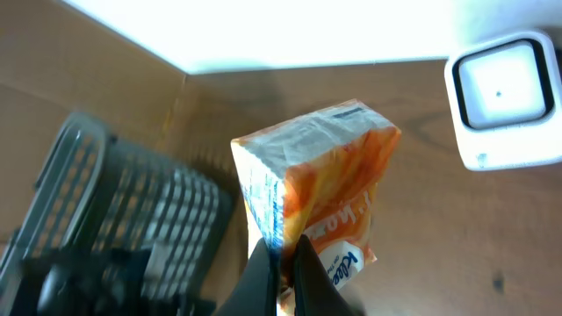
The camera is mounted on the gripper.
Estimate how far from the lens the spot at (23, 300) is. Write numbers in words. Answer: Twenty-three centimetres.
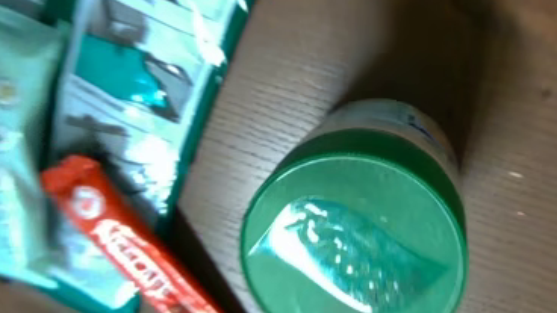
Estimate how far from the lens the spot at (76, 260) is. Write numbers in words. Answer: Twenty-six centimetres.
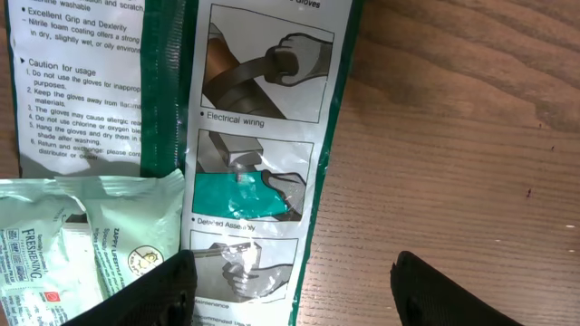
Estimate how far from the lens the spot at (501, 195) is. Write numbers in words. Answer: Sixteen centimetres.
